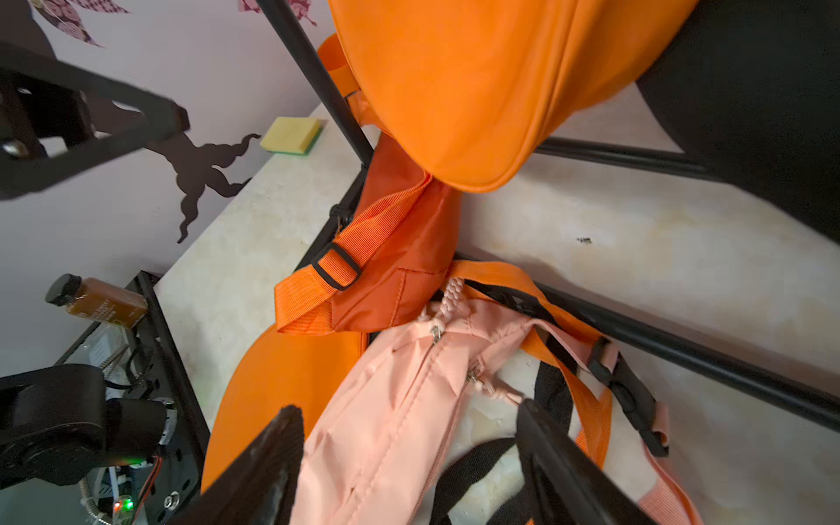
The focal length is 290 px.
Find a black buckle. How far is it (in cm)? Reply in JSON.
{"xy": [334, 246], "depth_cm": 27.6}
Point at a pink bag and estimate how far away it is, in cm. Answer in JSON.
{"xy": [383, 432], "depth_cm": 21.2}
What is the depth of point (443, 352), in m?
0.226
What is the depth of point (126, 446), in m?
0.309
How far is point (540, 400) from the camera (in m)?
0.245
